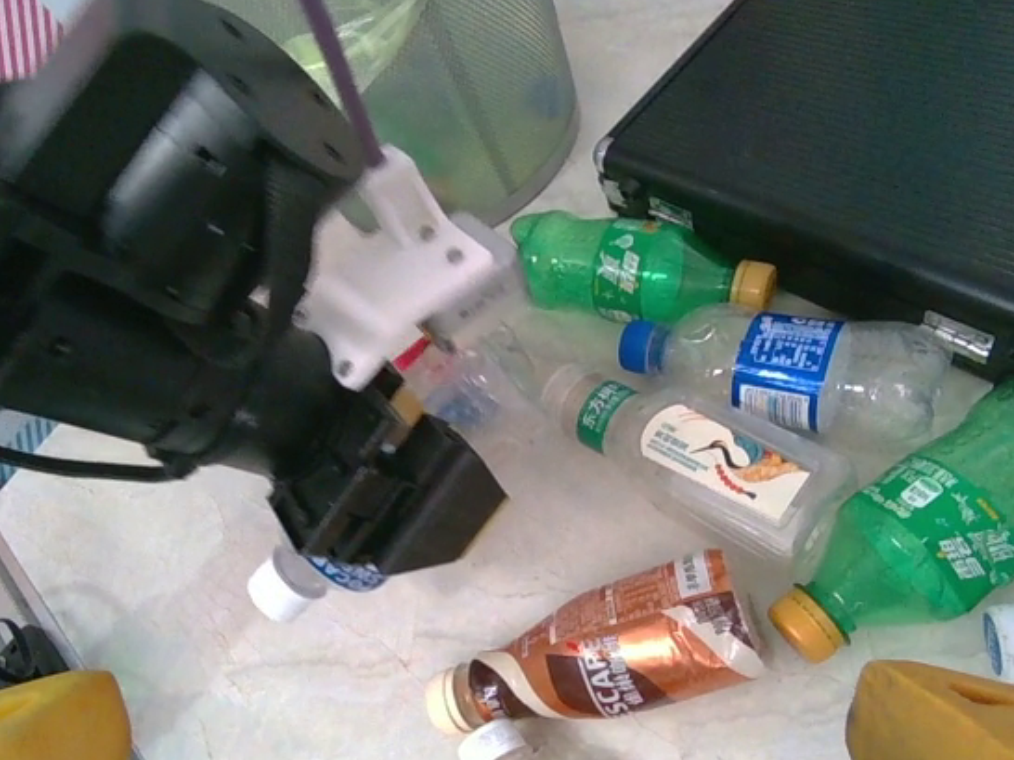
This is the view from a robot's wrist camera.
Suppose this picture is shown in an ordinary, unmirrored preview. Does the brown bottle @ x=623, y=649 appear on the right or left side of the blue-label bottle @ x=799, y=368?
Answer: left
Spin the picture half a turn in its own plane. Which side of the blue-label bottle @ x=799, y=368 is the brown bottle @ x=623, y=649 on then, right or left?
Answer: right
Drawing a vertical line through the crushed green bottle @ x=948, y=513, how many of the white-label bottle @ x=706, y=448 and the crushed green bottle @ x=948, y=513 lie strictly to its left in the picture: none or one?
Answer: one
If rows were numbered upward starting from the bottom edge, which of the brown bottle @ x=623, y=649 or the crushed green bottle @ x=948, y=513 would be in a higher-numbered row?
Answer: the crushed green bottle
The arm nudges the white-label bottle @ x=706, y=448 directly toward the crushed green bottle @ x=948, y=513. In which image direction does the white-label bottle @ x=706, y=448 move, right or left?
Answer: right
